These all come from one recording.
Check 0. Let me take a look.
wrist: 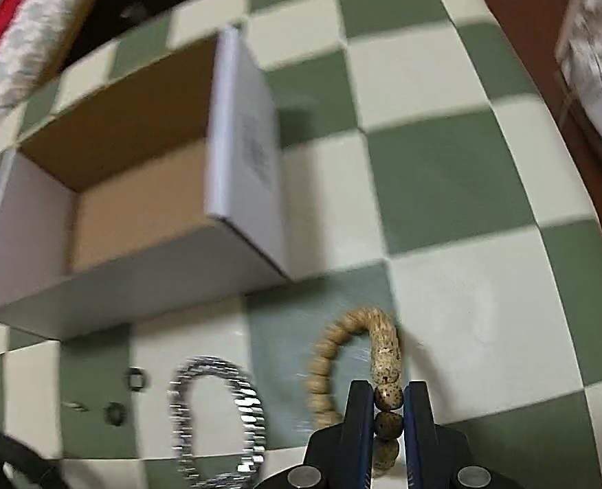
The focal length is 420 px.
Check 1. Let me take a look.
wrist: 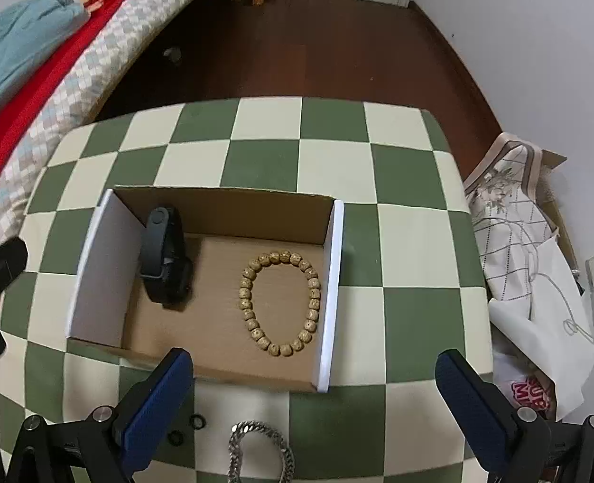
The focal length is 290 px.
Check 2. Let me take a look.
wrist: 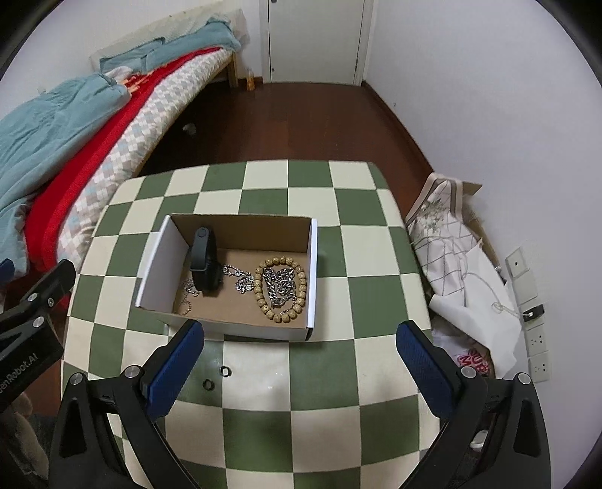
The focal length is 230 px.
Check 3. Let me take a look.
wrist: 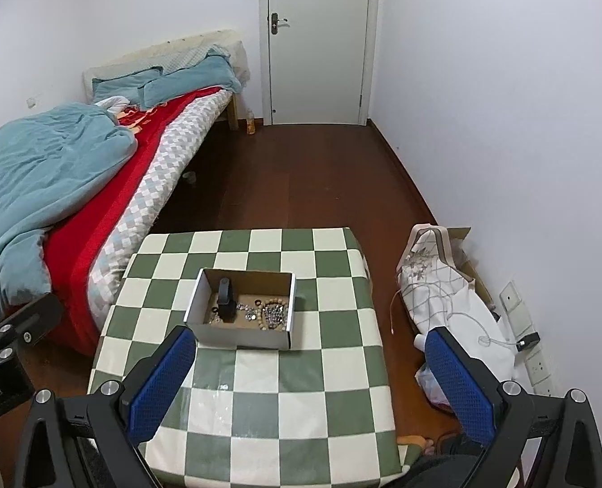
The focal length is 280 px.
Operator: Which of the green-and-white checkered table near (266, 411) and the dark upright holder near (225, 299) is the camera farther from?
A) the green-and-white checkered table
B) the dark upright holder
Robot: B) the dark upright holder
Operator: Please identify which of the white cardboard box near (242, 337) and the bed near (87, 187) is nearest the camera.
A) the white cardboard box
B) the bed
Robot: A) the white cardboard box
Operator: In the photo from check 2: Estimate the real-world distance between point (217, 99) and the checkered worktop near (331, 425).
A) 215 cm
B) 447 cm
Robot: A) 215 cm
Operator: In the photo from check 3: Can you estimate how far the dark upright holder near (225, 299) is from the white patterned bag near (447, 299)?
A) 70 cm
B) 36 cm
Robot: A) 70 cm
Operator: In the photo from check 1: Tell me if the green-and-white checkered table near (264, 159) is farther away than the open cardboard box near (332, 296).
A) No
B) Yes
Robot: B) Yes
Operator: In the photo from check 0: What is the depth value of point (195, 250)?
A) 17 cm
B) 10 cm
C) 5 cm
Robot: A) 17 cm
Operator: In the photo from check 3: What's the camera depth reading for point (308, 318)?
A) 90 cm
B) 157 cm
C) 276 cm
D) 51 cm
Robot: D) 51 cm
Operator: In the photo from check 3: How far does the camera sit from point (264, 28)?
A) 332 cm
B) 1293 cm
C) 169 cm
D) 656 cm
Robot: C) 169 cm
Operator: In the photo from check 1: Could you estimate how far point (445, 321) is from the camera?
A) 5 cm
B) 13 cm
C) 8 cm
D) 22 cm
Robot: D) 22 cm
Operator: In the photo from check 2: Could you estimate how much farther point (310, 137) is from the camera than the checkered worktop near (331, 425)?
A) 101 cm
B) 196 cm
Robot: A) 101 cm
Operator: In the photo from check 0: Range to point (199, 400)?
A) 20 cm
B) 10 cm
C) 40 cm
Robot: A) 20 cm
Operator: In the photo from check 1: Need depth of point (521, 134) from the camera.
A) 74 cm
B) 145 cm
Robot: A) 74 cm
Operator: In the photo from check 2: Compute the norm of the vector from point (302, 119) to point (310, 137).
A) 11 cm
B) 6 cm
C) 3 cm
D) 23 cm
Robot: D) 23 cm
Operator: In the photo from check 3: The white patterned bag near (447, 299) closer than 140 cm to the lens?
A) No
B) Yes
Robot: B) Yes
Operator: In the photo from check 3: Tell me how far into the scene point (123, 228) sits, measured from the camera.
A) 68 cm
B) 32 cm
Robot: A) 68 cm
